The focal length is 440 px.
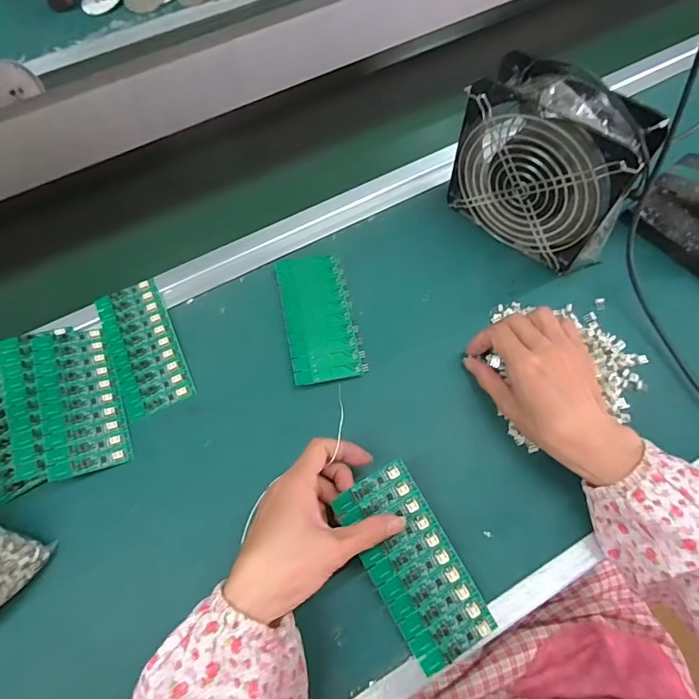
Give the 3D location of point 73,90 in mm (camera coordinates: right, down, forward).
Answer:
(-377, -353, 594)

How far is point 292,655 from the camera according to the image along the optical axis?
269 millimetres

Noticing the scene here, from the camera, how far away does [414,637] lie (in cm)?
31.1

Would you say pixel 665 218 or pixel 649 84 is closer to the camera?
pixel 665 218

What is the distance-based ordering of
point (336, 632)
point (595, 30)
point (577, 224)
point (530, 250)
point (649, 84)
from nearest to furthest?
point (336, 632) → point (577, 224) → point (530, 250) → point (649, 84) → point (595, 30)

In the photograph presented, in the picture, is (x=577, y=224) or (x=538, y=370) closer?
(x=538, y=370)

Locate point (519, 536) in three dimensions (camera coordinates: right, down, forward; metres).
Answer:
(0.135, 0.148, 0.344)

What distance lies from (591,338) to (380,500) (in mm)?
250

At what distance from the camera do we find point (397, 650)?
31.4 cm

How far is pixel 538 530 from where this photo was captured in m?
0.344

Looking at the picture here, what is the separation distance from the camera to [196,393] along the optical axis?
16.00 inches

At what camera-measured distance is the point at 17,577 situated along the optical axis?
12.95 inches

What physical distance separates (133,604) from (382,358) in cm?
30.5

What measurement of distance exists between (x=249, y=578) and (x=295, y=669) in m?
0.063

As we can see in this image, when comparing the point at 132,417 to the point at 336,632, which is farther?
the point at 132,417

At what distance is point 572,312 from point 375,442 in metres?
0.230

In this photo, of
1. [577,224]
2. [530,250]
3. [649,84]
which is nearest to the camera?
[577,224]

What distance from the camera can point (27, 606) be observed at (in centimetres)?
34.8

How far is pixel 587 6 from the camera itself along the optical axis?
69.1 centimetres

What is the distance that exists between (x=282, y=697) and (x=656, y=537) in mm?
261

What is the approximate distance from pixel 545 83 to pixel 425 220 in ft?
0.530

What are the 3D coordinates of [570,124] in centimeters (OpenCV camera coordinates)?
(17.2, -17.5, 33.8)

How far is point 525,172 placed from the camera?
1.264ft
